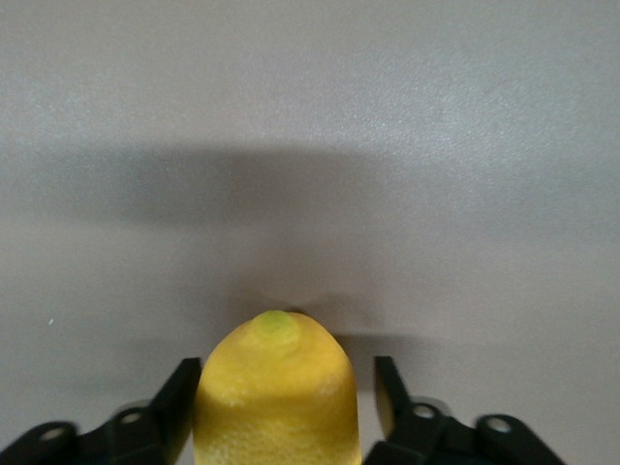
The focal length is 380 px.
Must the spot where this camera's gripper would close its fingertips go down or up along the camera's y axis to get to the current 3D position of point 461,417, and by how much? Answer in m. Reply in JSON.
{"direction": "down", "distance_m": 0.026}

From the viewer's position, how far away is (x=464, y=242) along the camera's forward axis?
15.7cm

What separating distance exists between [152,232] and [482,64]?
5.95 inches

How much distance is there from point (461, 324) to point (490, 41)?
11.5 cm

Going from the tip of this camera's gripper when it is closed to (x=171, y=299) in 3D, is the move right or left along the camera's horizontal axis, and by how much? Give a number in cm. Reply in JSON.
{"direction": "left", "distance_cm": 5.3}

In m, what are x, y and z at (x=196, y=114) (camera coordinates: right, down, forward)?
(-0.047, -0.048, 0.152)

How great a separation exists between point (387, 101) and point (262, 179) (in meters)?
0.06

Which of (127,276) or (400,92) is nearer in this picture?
(400,92)

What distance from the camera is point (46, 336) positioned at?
176 mm

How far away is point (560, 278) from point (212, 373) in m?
0.15

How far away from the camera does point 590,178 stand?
149 mm

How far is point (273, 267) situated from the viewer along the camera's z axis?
6.44 inches

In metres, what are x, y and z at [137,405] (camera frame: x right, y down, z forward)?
(-0.057, 0.055, 0.120)

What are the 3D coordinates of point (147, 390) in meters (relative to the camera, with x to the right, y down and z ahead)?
(-0.079, 0.076, 0.179)

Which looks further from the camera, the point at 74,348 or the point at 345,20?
the point at 74,348

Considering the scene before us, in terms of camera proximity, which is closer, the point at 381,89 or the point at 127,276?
the point at 381,89

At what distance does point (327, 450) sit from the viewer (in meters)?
0.12

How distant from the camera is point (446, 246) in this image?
157mm

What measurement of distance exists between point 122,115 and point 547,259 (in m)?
0.19

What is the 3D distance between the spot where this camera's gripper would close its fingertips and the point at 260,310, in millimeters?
29

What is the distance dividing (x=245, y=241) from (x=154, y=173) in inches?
1.88

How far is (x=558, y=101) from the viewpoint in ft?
0.47

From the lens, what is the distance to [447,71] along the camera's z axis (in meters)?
0.14

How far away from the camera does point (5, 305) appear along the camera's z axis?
6.86 inches

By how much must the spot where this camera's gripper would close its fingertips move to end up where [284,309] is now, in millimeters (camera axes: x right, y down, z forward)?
(-2, -26, 3)
